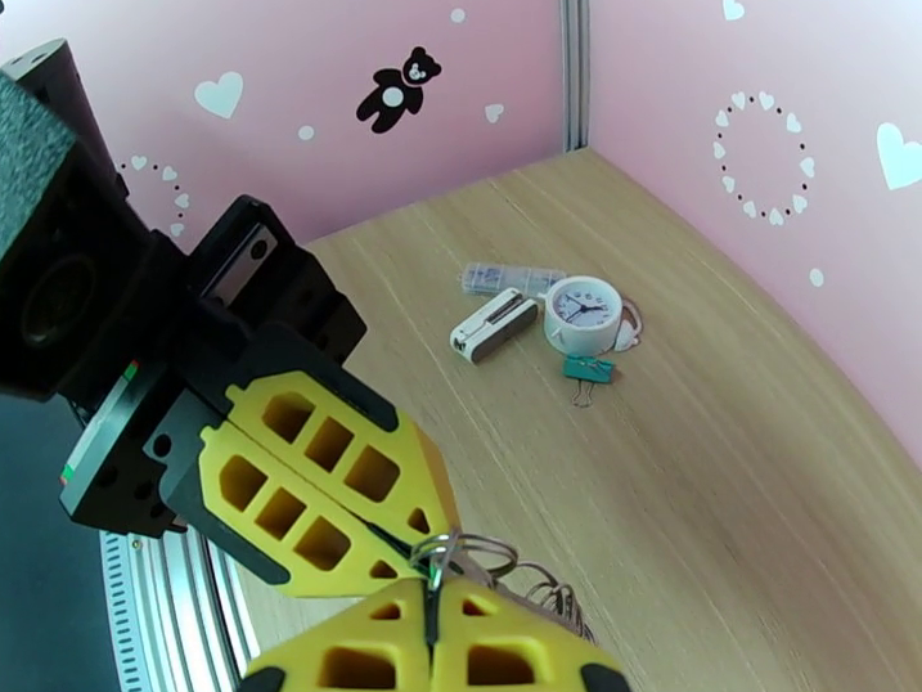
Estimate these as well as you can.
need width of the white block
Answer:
4.6 cm.
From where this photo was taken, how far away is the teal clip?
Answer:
55.0 cm.
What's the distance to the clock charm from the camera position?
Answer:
58.0 cm.
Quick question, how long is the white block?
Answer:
10.4 cm.
